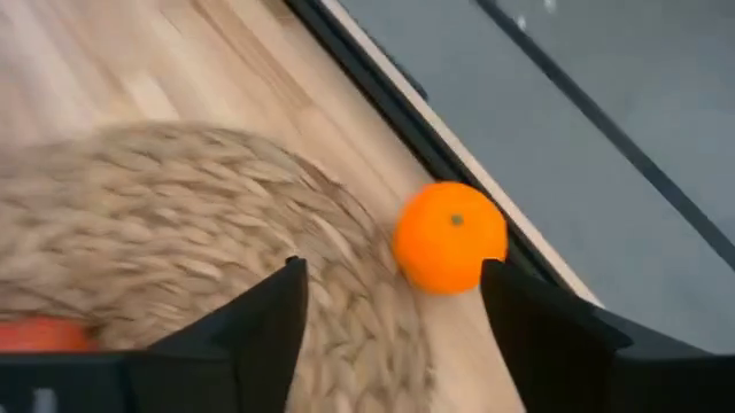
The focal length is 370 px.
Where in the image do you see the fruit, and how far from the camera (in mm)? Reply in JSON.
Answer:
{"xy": [449, 236], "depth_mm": 234}

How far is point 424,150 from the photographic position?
0.985 ft

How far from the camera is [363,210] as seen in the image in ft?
0.932

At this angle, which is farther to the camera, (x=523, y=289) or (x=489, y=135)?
(x=489, y=135)

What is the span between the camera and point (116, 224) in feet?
0.852

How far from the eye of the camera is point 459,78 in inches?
54.83

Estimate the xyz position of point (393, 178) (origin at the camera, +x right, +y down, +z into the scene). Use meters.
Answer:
(0.022, -0.024, 0.304)

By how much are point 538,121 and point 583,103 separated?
0.739ft

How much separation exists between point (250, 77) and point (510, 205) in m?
0.246

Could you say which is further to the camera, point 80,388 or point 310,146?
point 310,146

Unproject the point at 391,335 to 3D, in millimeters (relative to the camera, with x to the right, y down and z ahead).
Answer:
(17, 89, 257)

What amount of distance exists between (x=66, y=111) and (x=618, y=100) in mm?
1743

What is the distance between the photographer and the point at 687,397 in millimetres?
46

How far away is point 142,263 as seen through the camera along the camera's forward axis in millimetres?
254

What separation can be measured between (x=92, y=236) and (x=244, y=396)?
0.849 ft

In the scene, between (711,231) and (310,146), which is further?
(711,231)

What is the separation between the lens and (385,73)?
0.316 meters

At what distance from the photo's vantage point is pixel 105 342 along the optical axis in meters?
0.237
